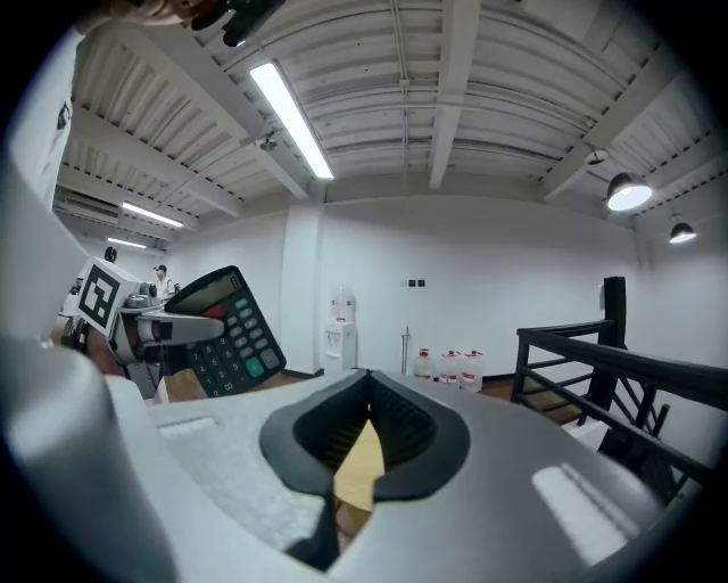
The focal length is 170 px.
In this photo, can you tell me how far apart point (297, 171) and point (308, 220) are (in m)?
0.675

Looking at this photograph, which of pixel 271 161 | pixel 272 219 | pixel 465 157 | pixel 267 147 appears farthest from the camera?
pixel 272 219

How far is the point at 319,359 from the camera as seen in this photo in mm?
2215

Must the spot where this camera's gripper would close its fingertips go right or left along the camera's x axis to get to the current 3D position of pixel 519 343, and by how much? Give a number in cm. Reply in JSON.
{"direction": "right", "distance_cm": 88.5}

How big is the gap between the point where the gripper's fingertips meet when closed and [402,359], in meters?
2.195

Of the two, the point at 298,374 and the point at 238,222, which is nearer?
the point at 298,374

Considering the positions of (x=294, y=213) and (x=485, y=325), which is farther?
(x=294, y=213)

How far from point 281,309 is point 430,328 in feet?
6.516

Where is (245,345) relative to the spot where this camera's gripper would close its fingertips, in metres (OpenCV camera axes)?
(-0.137, 0.015, 0.068)

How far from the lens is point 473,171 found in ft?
6.387

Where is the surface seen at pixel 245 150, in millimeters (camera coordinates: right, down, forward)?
(-1542, -1737, 1561)

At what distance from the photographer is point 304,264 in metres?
2.205

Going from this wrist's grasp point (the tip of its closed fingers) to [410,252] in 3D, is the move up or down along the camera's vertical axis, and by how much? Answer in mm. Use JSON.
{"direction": "up", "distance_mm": 518}

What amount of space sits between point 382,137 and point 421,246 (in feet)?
4.560

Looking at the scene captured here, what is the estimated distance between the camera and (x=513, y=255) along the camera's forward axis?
75.18 inches

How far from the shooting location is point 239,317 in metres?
0.178

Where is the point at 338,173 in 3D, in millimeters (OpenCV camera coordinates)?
(-413, -1643, 2194)

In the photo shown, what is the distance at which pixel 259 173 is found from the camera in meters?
2.052

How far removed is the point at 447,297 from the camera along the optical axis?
2046 mm

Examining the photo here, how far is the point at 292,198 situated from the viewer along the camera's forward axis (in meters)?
2.320

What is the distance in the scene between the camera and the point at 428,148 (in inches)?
65.98

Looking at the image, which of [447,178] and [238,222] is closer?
[447,178]

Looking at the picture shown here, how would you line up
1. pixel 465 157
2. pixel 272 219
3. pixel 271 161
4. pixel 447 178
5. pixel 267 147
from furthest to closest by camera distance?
pixel 272 219 > pixel 447 178 > pixel 465 157 > pixel 271 161 > pixel 267 147

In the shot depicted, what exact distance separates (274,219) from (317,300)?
1.604 m

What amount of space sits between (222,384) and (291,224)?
8.337ft

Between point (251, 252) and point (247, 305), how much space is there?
3.111 meters

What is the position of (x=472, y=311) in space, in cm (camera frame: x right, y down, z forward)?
(133.1, 29.2, 197.8)
